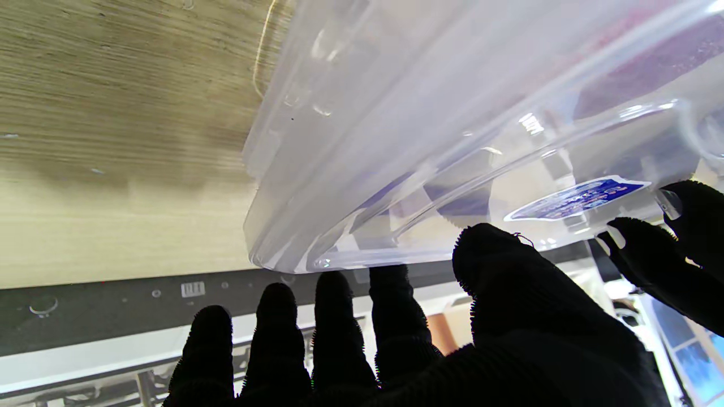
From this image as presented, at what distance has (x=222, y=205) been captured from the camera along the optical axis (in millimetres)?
222

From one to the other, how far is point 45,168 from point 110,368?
258 millimetres

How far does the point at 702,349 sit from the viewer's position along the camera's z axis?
1057mm

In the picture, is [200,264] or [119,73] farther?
[200,264]

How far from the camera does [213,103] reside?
130 millimetres

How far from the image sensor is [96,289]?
1.076ft

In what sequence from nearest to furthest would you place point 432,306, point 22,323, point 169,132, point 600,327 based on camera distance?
point 600,327
point 169,132
point 22,323
point 432,306

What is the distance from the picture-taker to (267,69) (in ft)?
0.392

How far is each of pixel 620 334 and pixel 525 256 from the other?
2.3 centimetres

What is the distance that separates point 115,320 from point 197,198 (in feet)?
0.750

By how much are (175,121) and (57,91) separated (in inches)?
1.53

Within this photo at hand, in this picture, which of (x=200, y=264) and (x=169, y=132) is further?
(x=200, y=264)

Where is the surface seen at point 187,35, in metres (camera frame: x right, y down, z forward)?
(-0.053, -0.056, 0.101)

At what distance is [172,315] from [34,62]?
324 millimetres

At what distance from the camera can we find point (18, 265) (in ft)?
0.821

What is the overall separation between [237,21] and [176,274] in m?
0.344

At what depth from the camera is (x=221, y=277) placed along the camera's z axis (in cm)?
39.6

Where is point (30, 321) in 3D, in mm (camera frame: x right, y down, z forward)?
(-308, 112, 291)

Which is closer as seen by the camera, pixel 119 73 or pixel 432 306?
pixel 119 73

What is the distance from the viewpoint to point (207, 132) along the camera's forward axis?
0.146m

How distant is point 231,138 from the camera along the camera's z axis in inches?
6.08

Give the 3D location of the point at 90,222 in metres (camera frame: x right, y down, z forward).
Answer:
(-0.174, 0.011, 0.205)

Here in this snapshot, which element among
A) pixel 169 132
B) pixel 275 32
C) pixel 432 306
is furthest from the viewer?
pixel 432 306
